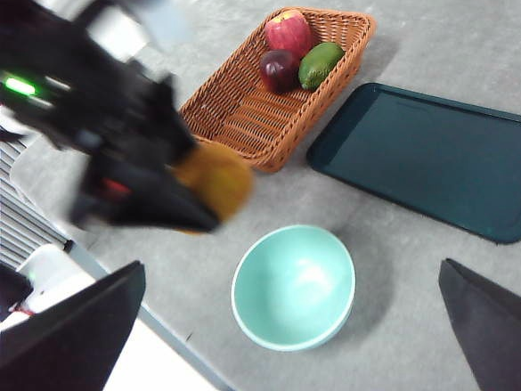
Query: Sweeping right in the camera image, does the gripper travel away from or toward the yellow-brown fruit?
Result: away from
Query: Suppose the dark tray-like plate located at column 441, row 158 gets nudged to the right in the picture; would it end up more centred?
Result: no
